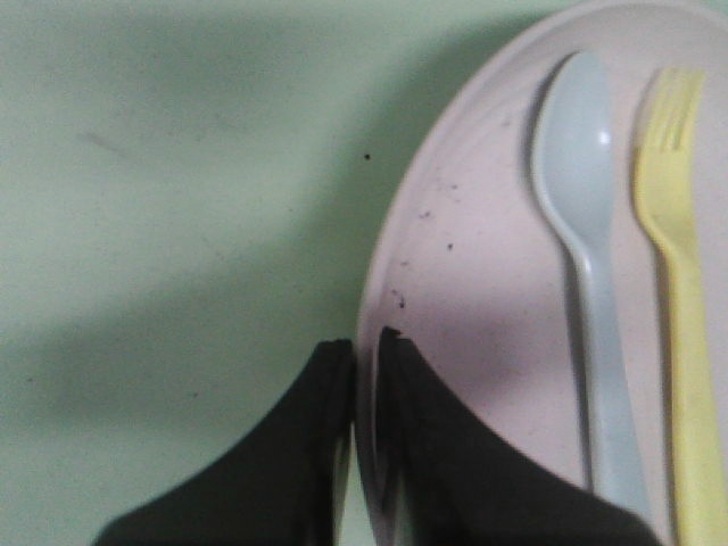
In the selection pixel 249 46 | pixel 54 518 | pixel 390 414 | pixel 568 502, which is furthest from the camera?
pixel 249 46

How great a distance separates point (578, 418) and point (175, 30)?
0.550 feet

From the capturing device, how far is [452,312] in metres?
0.161

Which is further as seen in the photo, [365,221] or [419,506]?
[365,221]

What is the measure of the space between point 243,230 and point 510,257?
3.14 inches

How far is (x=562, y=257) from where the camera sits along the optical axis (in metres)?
0.178

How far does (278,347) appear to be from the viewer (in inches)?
6.12

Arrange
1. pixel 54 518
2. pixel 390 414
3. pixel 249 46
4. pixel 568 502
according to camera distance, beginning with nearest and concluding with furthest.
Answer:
pixel 568 502 < pixel 390 414 < pixel 54 518 < pixel 249 46

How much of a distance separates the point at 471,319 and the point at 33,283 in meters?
0.117

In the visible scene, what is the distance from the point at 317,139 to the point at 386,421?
9.0 centimetres

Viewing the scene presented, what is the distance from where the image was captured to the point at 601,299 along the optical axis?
0.178 metres

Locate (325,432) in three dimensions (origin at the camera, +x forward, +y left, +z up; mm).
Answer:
(81, 6, -27)

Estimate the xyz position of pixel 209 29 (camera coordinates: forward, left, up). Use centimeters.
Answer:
(15.7, 4.3, 6.1)

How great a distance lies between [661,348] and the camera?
0.193 meters

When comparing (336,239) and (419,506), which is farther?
(336,239)

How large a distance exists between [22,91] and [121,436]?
90 millimetres

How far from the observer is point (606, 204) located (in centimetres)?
17.8

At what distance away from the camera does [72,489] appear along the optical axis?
138 mm

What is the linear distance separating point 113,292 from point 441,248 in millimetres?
89

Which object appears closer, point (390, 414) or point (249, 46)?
point (390, 414)

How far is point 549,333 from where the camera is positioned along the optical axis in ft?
0.576

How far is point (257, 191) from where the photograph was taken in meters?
0.157

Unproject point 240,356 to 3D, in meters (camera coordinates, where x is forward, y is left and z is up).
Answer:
(0.152, 0.034, -0.030)
